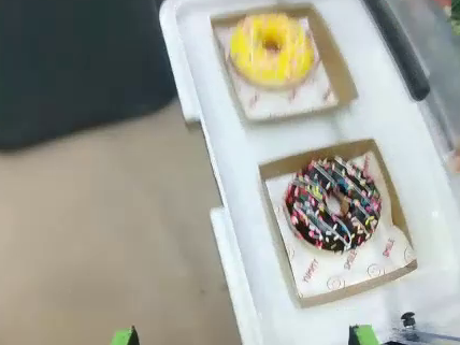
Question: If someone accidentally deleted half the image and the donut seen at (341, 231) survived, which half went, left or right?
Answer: Left.

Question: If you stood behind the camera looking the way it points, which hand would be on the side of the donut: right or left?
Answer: Right.

